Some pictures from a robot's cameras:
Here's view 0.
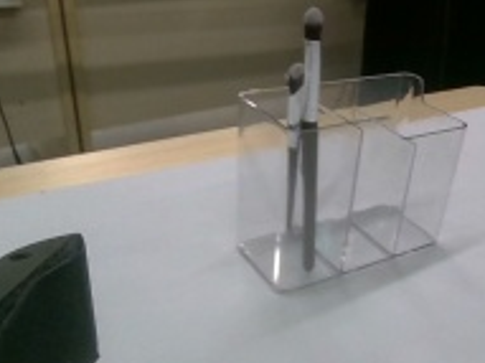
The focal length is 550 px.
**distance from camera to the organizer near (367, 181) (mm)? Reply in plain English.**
The depth of the organizer near (367, 181) is 298 mm.

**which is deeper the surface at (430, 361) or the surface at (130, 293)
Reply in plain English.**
When the surface at (430, 361) and the surface at (130, 293) are compared by camera distance, the farther is the surface at (130, 293).

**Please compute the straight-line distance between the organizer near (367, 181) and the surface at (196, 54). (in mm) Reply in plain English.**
Measured point to point, the organizer near (367, 181) and the surface at (196, 54) are 1435 mm apart.

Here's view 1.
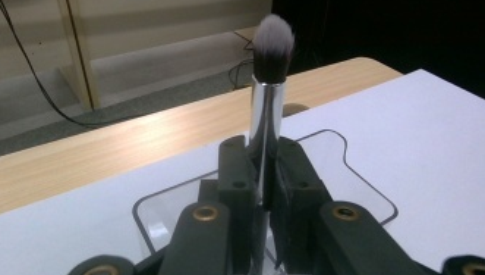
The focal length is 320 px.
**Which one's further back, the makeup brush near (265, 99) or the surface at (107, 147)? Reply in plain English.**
Between the makeup brush near (265, 99) and the surface at (107, 147), the object deeper in the scene is the surface at (107, 147).

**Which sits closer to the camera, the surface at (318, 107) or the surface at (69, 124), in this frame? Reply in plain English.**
Of the surface at (69, 124) and the surface at (318, 107), the one nearer the lens is the surface at (318, 107).

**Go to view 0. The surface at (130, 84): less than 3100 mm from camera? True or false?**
true

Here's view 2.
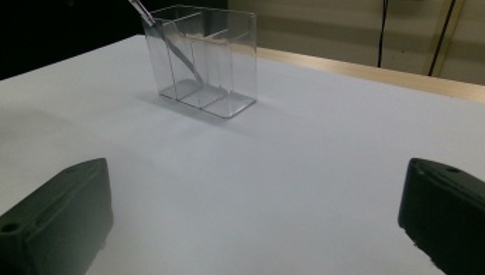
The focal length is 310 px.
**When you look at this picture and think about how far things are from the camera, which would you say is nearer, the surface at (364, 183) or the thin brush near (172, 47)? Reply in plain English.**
Looking at the surface at (364, 183) and the thin brush near (172, 47), the camera sits closer to the surface at (364, 183).

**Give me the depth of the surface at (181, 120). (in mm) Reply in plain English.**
The surface at (181, 120) lies at roughly 346 mm from the camera.

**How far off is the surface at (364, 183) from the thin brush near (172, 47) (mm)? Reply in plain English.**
The thin brush near (172, 47) and the surface at (364, 183) are 239 mm apart.

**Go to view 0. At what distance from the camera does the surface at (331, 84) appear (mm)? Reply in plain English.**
The depth of the surface at (331, 84) is 335 mm.

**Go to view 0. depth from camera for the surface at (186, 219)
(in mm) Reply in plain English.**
The distance between the lens and the surface at (186, 219) is 380 mm.

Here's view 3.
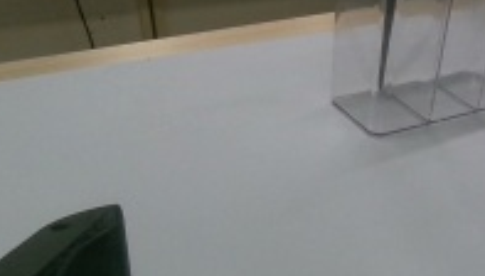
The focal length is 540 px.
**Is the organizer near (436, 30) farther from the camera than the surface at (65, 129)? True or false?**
false

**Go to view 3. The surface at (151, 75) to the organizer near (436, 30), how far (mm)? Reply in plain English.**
The distance separating the surface at (151, 75) and the organizer near (436, 30) is roughly 210 mm.

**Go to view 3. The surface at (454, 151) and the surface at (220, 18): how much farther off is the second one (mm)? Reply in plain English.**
Taking the surface at (454, 151) as the reference, the surface at (220, 18) is farther away by 1367 mm.

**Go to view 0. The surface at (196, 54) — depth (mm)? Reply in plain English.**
Seen from the camera, the surface at (196, 54) lies at a depth of 1671 mm.

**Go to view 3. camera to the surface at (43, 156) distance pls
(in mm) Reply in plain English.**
From where the picture was taken, the surface at (43, 156) is about 324 mm away.

